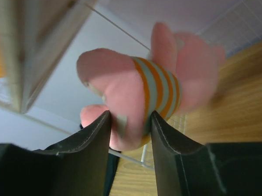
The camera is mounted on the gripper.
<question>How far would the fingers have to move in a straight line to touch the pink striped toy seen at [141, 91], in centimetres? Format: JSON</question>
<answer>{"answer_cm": 3.3}</answer>
